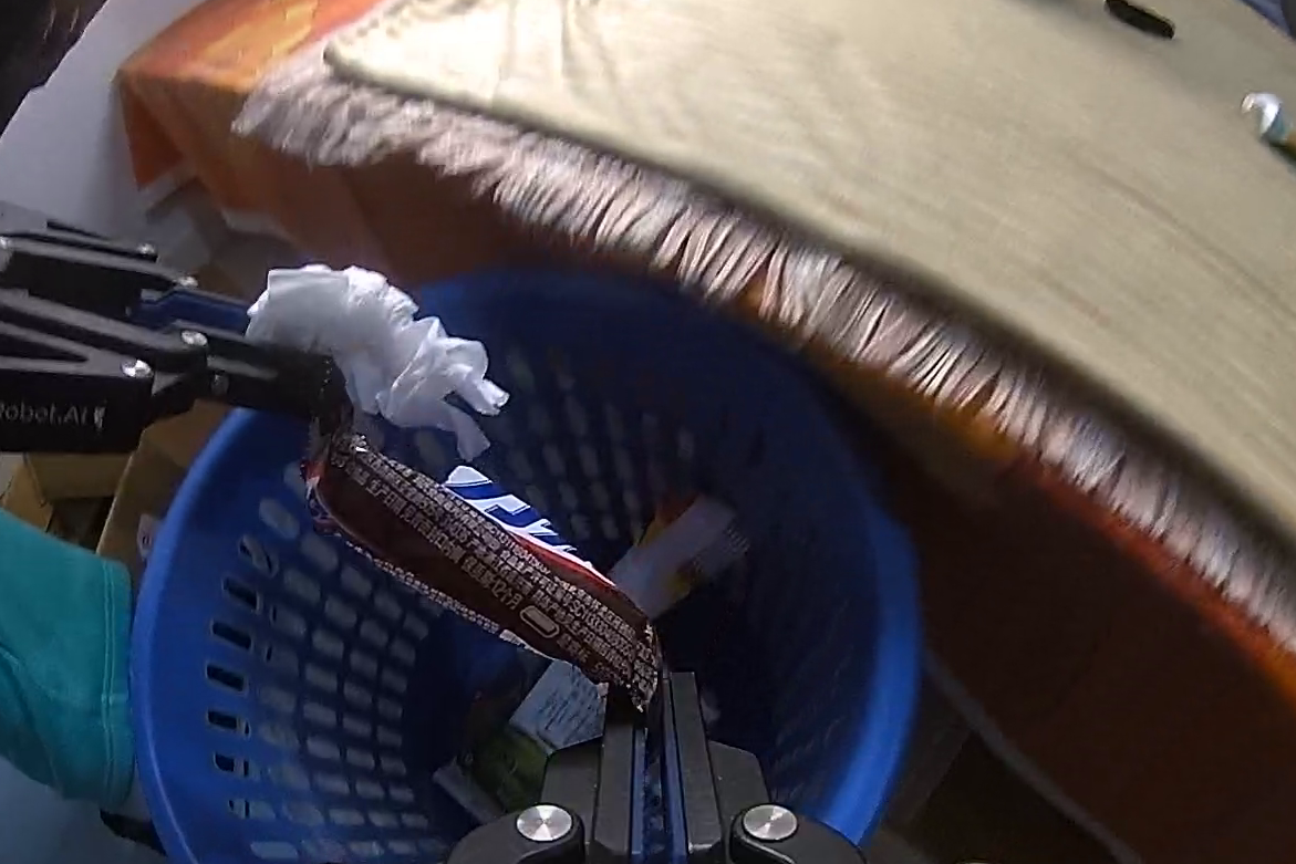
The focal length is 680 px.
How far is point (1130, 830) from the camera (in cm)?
20.8
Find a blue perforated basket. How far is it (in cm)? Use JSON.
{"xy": [302, 696], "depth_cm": 27.1}
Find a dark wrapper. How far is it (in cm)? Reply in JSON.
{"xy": [542, 601], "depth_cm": 11.0}
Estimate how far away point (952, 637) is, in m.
0.227
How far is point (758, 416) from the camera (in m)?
0.221
